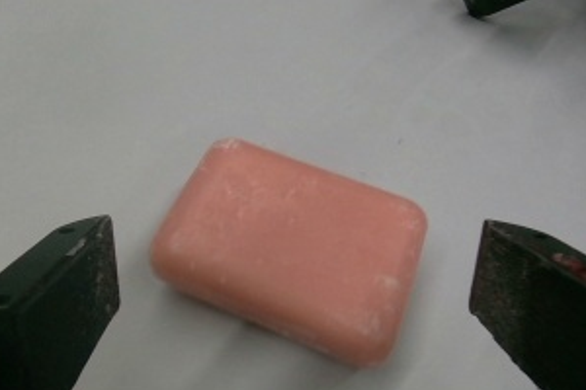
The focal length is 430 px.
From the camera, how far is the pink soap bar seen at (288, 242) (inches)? approximately 5.0 in
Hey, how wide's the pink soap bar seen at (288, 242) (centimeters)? approximately 5.2 cm
